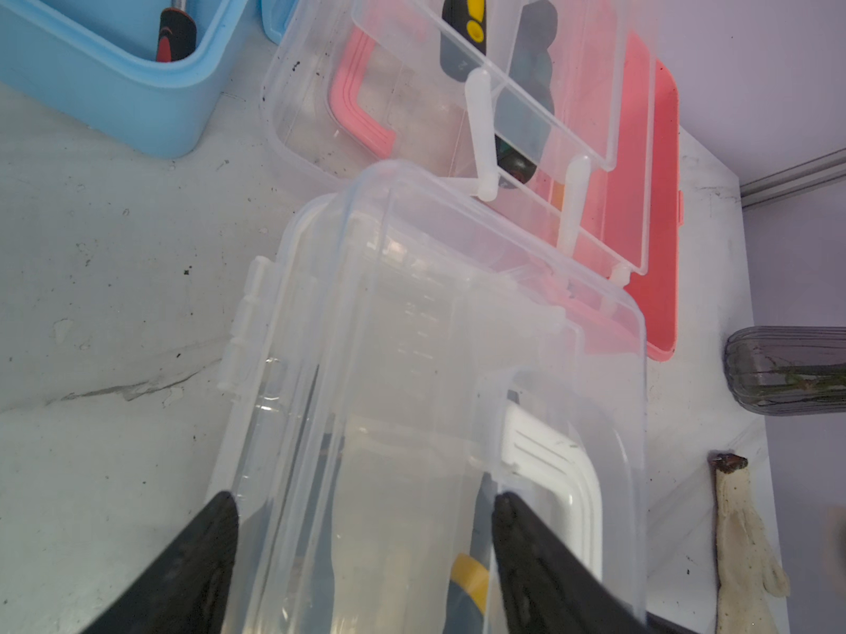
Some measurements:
- Vertical gripper aim correction toward the blue toolbox near 91,83 (wrist cam): Up.
- lateral correction for the blue toolbox near 91,83: Left.
- forward fingertip travel left to the blue toolbox near 91,83: 10.8 cm.
